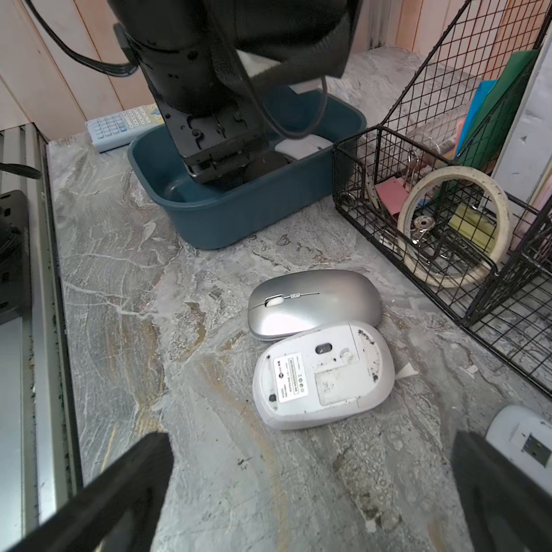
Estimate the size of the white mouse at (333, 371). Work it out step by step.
True size ≈ 9.7 cm
Edges: (253, 397), (390, 353)
Apparent size = √((390 - 253)² + (397 - 353)²) = 144 px
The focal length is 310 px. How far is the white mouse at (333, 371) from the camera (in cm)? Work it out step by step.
Depth = focal length × true size / apparent size = 310 × 9.7 / 144 = 20.9 cm
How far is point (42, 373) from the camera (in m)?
0.250
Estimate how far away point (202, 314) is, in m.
0.278
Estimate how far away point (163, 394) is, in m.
0.235
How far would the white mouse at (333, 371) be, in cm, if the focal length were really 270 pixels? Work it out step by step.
Depth = focal length × true size / apparent size = 270 × 9.7 / 144 = 18.2 cm
